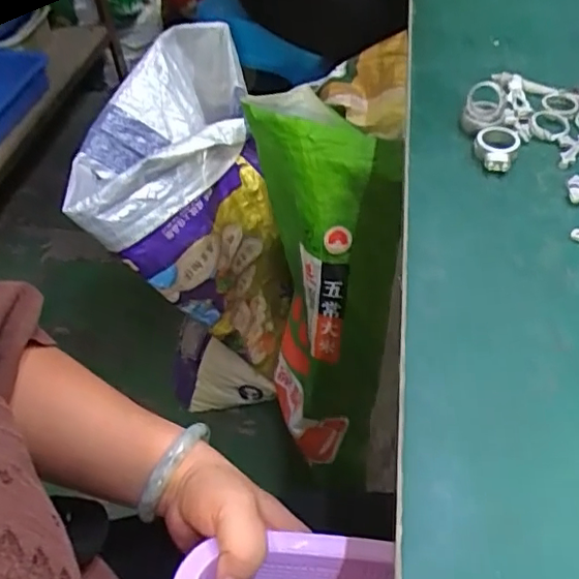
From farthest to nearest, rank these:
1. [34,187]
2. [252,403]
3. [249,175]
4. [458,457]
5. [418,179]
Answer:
[34,187]
[252,403]
[249,175]
[418,179]
[458,457]

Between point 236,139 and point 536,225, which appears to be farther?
point 236,139

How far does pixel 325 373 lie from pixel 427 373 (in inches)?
21.01

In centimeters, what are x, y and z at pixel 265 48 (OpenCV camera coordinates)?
(-4.0, -40.0, 97.6)

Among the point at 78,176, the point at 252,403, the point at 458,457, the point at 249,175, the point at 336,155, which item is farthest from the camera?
the point at 252,403

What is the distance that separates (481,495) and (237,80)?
69.5 cm

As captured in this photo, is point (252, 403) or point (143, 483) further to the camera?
point (252, 403)

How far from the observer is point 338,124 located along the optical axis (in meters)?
0.555

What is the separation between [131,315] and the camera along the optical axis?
125.3 centimetres

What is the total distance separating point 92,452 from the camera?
0.361 m

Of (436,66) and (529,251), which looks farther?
(436,66)

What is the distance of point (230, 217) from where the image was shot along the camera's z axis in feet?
2.717

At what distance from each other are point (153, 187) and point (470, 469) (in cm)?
57.1

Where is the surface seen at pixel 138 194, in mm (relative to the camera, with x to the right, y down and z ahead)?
(-182, -114, 707)

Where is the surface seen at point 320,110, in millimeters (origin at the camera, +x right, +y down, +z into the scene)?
(30, -179, 589)

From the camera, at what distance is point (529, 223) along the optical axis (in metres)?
0.322

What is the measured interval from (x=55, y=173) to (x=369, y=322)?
1.045 m

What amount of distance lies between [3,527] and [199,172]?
1.942 ft

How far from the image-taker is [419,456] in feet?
0.797

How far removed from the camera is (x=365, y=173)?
55.7 cm

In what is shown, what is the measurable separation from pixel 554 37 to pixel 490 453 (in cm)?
37.9

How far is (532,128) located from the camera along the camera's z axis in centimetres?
37.3

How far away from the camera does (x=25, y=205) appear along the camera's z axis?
1411mm
